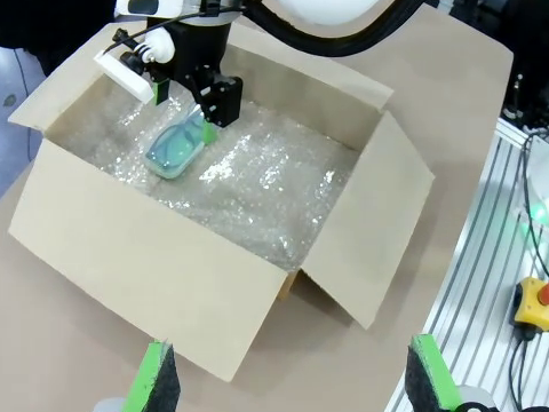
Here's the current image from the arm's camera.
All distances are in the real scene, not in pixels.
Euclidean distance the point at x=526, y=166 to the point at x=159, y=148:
76.6 centimetres
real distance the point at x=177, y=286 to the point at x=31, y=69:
202.1 centimetres
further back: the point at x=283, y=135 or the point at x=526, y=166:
the point at x=526, y=166
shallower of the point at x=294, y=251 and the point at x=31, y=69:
the point at x=294, y=251
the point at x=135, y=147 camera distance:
55.9 centimetres
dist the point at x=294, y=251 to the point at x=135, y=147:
26.6 centimetres
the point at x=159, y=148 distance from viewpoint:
53.8 centimetres
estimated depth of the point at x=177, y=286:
40.8 centimetres
